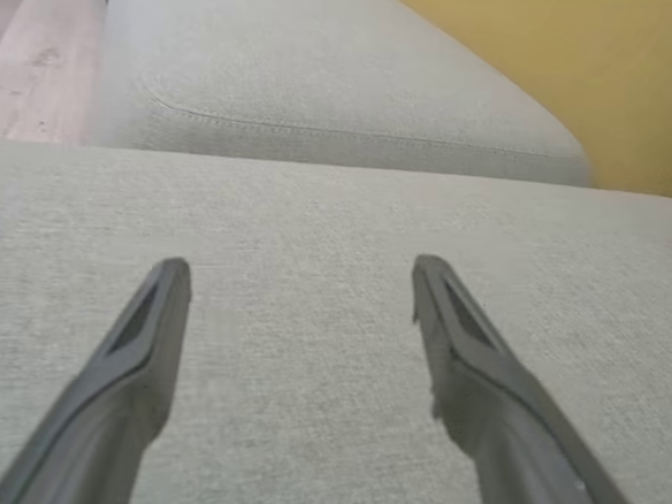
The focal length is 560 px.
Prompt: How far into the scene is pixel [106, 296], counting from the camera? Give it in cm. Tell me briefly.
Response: Close to 21.1 cm.

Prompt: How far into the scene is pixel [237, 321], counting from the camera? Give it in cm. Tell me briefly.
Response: Close to 21.8 cm.

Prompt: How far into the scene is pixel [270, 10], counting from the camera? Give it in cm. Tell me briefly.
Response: Close to 70.1 cm.

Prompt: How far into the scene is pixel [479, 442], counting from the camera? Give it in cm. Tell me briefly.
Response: Close to 8.2 cm.

